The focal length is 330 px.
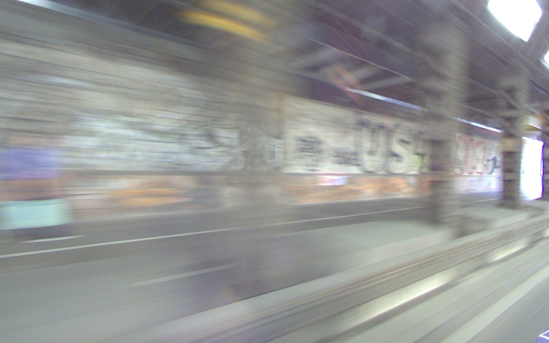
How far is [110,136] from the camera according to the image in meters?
7.66

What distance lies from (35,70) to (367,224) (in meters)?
7.70

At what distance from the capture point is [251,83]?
2500mm

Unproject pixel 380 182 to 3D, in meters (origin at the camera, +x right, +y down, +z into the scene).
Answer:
(4.61, 0.46, 14.17)

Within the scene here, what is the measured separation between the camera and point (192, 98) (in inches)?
349

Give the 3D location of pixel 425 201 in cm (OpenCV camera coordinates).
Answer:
(230, 44, 493)

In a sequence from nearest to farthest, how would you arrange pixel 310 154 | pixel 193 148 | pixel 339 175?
pixel 193 148, pixel 310 154, pixel 339 175

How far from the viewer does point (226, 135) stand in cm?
954

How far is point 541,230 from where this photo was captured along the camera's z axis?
725cm

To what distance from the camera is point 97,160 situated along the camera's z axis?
7.53 metres

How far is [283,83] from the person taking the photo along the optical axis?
2687 mm

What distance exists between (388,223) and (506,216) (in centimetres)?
262

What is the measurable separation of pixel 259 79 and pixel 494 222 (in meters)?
4.56

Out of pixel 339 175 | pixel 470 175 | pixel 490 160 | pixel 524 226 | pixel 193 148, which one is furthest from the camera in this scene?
pixel 490 160

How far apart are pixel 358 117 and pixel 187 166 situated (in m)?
7.49

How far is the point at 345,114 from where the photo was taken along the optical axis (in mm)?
12796

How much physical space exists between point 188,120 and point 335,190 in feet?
20.1

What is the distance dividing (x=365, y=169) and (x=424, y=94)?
893 cm

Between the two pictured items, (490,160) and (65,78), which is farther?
(490,160)

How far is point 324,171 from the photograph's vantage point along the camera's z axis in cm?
1205

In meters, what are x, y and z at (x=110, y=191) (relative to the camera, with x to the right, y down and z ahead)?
(-3.68, 0.43, 7.55)

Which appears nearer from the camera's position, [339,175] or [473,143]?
[339,175]

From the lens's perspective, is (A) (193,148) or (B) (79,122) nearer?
(B) (79,122)
